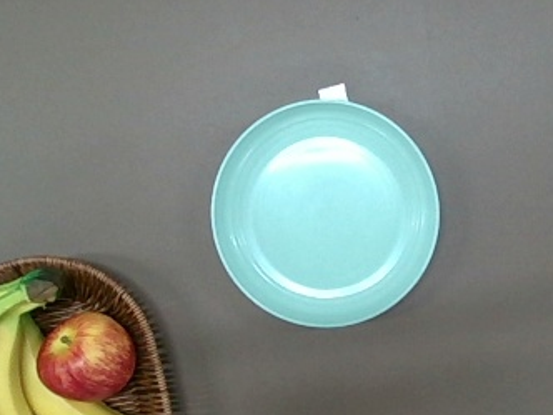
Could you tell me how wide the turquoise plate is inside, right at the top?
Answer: 18.5 centimetres
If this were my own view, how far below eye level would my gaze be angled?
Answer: 82°
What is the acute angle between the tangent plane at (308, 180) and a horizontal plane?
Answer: 1°
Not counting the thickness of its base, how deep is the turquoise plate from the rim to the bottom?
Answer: 1.8 centimetres
